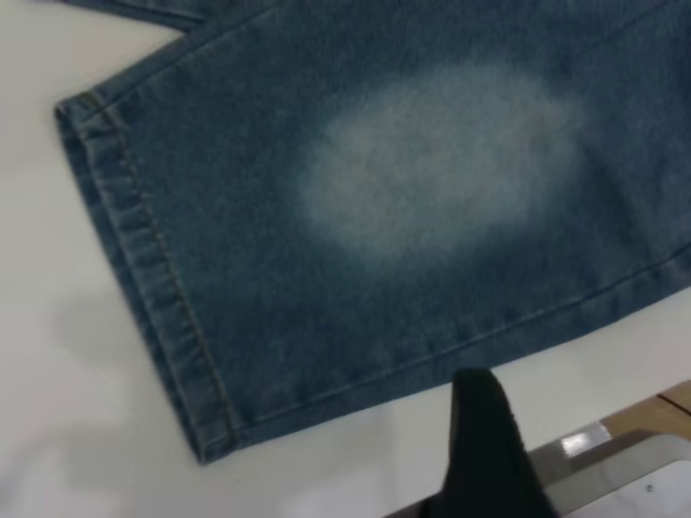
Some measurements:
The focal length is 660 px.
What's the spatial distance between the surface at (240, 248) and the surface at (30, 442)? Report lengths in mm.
Estimated: 117 mm.

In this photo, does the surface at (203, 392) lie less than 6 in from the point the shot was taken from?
No.

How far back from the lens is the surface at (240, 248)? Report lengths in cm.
The camera is 28.1 cm from the surface at (240, 248).

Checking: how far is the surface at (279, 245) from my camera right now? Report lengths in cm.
Depth: 28.4 cm.

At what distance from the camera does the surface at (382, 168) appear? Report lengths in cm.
I'd say 29.0 cm.

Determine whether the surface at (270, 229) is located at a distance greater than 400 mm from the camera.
No.

